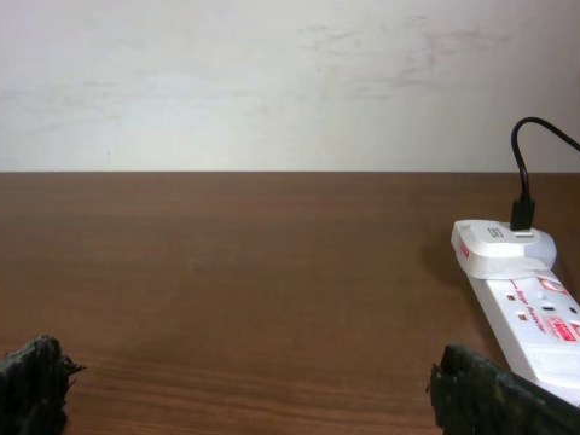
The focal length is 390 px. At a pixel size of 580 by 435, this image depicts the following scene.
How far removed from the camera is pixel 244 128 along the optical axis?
602 mm

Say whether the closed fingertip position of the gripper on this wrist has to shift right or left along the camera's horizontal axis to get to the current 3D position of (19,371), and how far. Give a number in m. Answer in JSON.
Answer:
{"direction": "left", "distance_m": 0.045}

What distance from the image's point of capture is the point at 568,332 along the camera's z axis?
29.5cm

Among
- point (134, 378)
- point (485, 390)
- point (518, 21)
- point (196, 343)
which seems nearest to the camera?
point (485, 390)

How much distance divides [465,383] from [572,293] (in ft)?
1.181

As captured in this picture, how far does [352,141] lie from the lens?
0.604m

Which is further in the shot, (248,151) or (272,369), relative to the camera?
(248,151)

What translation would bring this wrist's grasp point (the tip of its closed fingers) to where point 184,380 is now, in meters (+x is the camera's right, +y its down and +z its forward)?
(-0.071, 0.088, 0.195)

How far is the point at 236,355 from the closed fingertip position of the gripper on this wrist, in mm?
231

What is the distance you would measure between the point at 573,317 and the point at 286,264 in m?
0.240

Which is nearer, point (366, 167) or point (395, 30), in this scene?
point (395, 30)

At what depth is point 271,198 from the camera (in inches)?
21.65

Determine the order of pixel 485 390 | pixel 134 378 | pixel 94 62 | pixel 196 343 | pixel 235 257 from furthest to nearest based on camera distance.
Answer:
pixel 94 62, pixel 235 257, pixel 196 343, pixel 134 378, pixel 485 390

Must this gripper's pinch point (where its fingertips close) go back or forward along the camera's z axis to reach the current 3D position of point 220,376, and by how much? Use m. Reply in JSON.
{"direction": "forward", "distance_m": 0.198}

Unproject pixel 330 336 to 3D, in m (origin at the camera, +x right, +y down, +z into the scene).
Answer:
(0.033, 0.099, 0.329)

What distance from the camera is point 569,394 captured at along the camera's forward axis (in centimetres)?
26.1

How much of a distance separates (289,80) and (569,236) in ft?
1.285

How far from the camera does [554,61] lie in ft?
1.764

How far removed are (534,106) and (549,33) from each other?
3.63 inches

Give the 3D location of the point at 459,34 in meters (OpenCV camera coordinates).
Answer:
(0.219, -0.238, 0.528)

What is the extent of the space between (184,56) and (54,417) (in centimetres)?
55.6

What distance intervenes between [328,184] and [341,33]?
206 mm

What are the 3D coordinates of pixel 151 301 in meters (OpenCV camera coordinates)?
(-0.133, 0.081, 0.366)

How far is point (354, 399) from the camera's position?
0.911 ft

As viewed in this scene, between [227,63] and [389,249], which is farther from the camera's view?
[227,63]

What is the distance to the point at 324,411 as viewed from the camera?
0.886ft

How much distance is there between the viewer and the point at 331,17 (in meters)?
0.525
